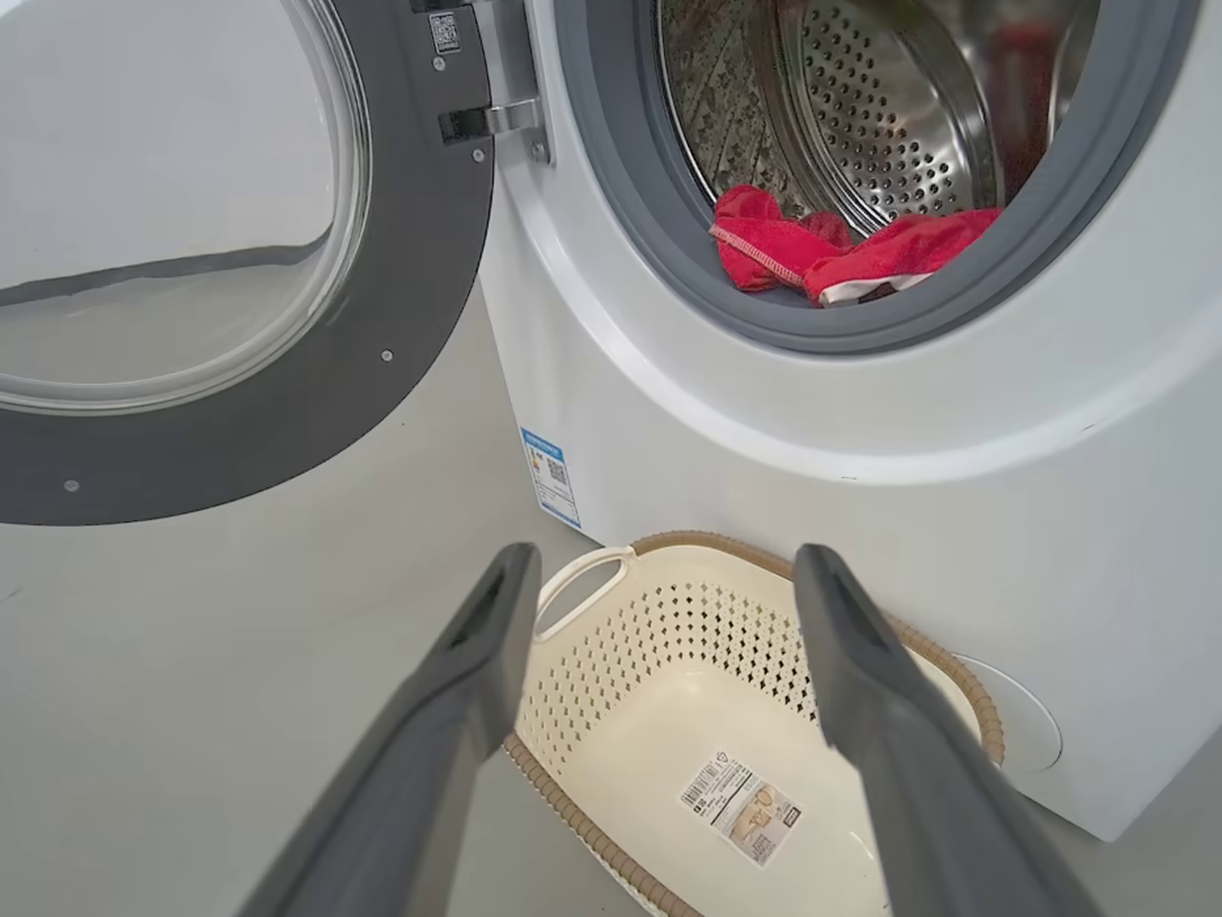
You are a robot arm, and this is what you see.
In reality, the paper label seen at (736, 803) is 5 centimeters wide.
